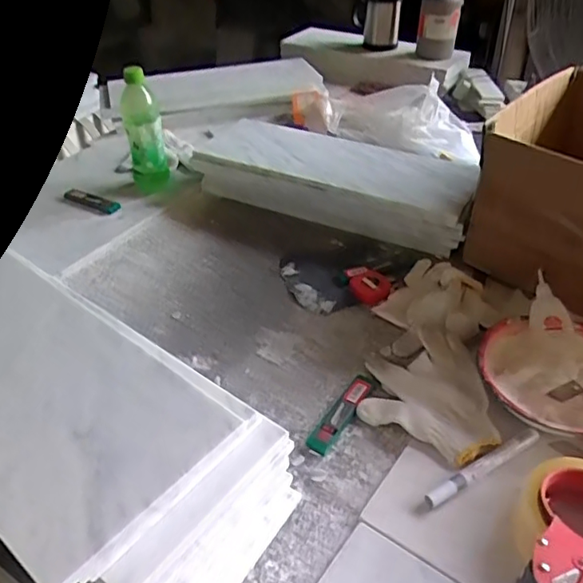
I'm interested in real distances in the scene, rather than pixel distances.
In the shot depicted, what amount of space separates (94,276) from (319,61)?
3.580 ft

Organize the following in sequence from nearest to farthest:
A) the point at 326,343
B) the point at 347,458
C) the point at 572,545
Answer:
the point at 572,545 < the point at 347,458 < the point at 326,343

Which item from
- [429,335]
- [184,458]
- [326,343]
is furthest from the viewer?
[326,343]

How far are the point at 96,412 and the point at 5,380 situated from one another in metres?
0.080

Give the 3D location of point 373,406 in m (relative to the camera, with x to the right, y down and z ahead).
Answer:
(0.090, 0.126, 0.629)

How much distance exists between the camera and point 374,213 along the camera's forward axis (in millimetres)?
872

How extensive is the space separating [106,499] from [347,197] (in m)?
0.624

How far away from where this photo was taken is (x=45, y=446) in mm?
385

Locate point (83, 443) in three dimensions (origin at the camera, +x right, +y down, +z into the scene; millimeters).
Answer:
(-141, 103, 389)

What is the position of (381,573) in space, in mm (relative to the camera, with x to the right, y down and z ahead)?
(78, 245, 500)

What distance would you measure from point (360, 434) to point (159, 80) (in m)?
1.165

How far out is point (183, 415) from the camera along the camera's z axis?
1.343 ft

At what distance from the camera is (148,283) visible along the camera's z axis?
0.849 meters

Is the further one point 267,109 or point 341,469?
point 267,109

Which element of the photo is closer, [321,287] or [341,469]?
[341,469]

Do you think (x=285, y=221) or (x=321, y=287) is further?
(x=285, y=221)

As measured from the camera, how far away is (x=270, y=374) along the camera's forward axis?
2.304 ft

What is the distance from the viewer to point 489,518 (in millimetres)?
528

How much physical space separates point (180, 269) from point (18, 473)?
0.531m

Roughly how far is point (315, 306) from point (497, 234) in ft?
0.863

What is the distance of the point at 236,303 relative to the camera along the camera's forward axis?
2.642 ft

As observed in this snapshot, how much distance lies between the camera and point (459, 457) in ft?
1.894

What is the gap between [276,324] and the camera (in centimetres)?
77.1
